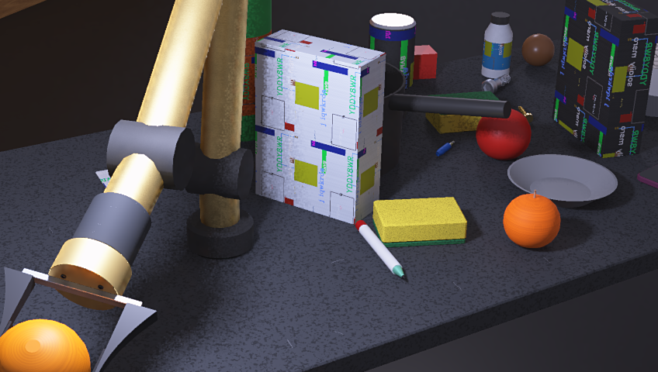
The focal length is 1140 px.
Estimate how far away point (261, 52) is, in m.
1.39
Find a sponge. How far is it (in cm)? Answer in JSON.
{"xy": [419, 222], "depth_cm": 135.5}
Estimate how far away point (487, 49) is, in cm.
187.5
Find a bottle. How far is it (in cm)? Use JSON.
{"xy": [497, 46], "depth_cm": 186.5}
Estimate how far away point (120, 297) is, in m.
0.97
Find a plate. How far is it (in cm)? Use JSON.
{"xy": [562, 179], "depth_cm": 153.4}
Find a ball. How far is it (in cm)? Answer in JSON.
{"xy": [538, 49], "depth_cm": 191.2}
